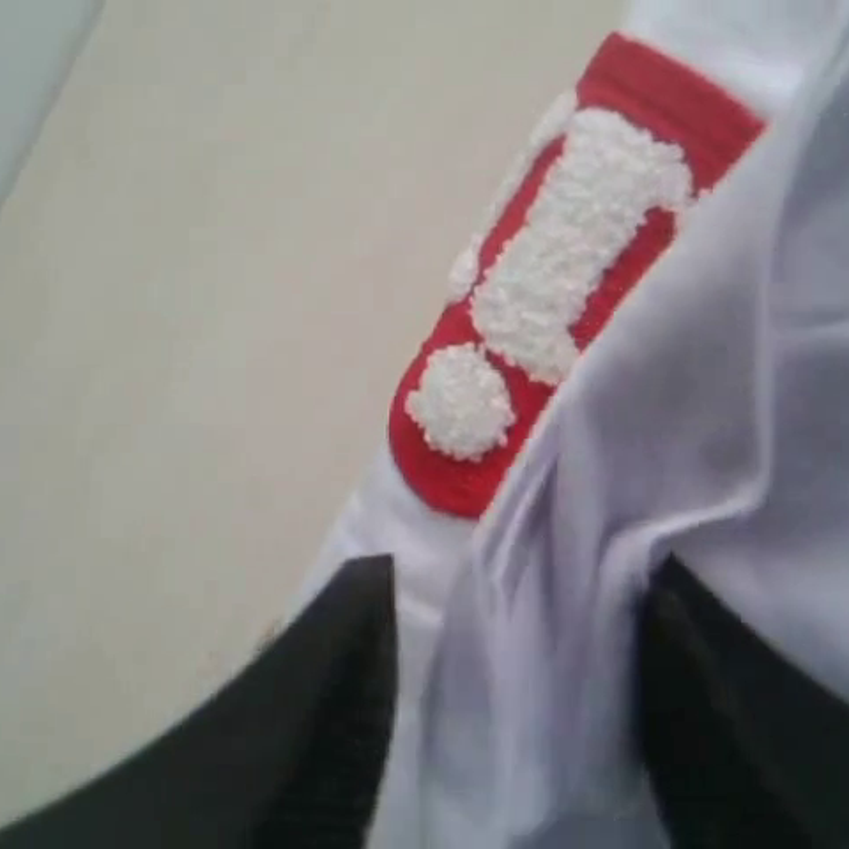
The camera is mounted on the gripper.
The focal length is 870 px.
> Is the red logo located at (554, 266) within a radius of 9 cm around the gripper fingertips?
yes
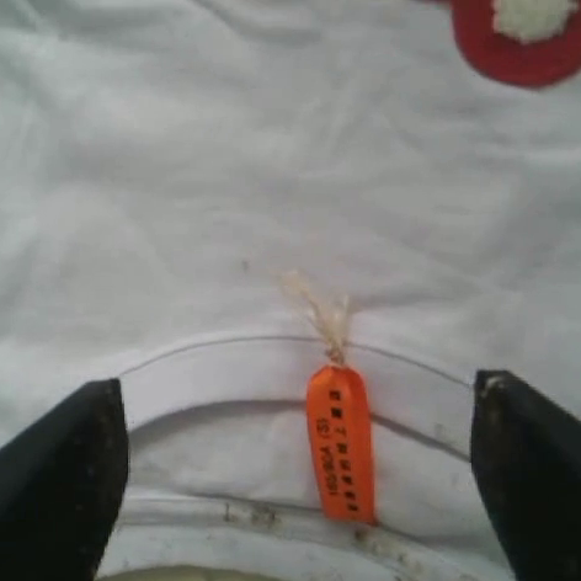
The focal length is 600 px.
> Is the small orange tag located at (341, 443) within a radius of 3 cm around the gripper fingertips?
no
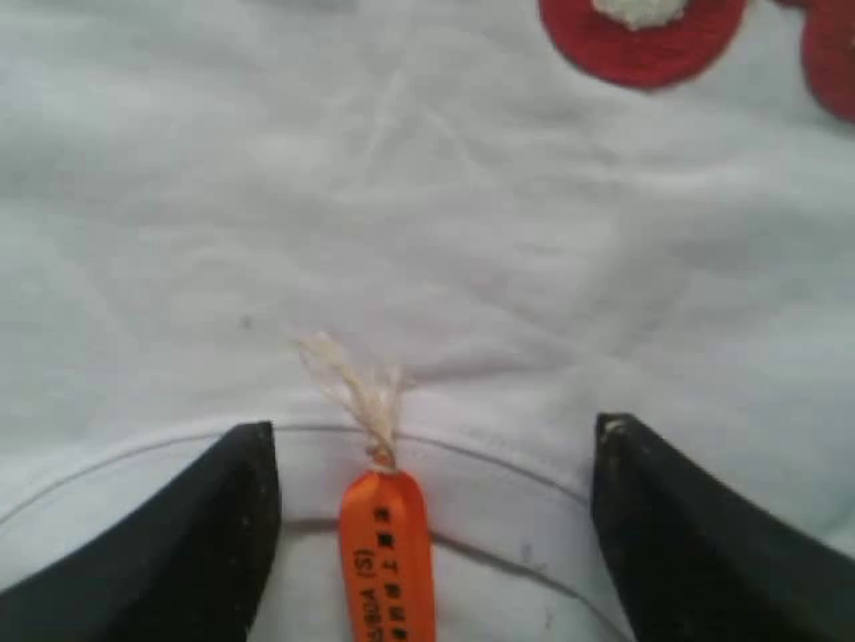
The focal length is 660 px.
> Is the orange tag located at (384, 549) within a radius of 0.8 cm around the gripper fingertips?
no
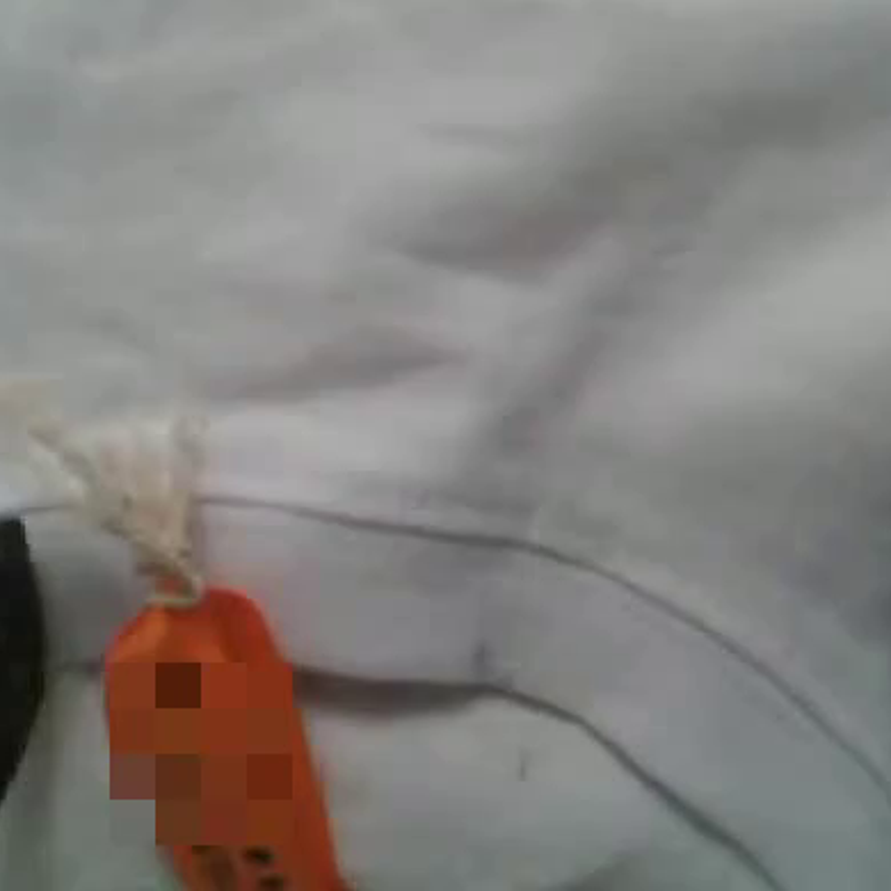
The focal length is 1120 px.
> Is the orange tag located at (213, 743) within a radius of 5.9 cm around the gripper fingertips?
yes
